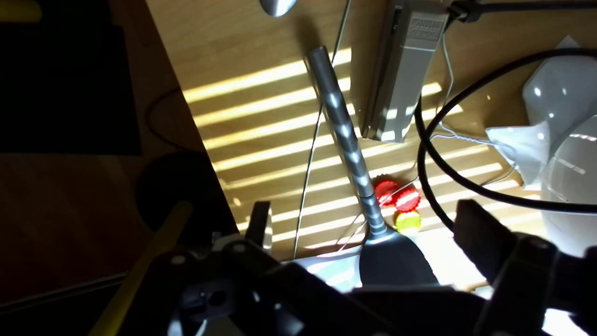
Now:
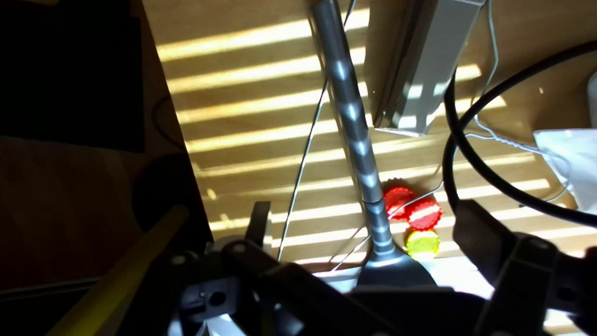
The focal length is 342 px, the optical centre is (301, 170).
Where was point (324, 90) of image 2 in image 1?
[320, 113]
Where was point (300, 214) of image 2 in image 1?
[309, 210]
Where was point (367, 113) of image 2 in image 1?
[356, 127]
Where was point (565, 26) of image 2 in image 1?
[502, 47]
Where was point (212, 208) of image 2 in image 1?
[238, 212]
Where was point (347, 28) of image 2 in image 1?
[334, 64]
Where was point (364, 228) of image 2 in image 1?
[361, 215]
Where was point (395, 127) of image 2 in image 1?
[379, 139]
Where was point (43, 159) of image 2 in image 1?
[44, 171]
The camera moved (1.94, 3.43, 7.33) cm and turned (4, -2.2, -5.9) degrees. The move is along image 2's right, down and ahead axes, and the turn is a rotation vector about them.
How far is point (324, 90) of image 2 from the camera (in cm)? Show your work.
Match in image 1: (320, 113)
Lens distortion: small
With the camera's turn undone = (320, 113) rotated by (-4, 2.2, 5.9) degrees = (337, 140)
Disparity in y = 140 − 90 = 50 px
Pixels from centre = 140 − 170 = -30 px
Depth = (focal length × move down − pixels from centre × move ahead) ÷ disparity = (342 × 3.43 − (-30) × 7.33) ÷ 50 = (1173.06 − (-219.9)) ÷ 50 = 1392.96 ÷ 50 = 27.9 cm
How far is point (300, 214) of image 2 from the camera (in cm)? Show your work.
Match in image 1: (309, 210)
Lens distortion: small
With the camera's turn undone = (309, 210) rotated by (-4, 2.2, 5.9) degrees = (317, 236)
Disparity in y = 236 − 214 = 22 px
Pixels from centre = 236 − 170 = 66 px
Depth = (focal length × move down − pixels from centre × move ahead) ÷ disparity = (342 × 3.43 − 66 × 7.33) ÷ 22 = (1173.06 − 483.78) ÷ 22 = 689.28 ÷ 22 = 31.3 cm
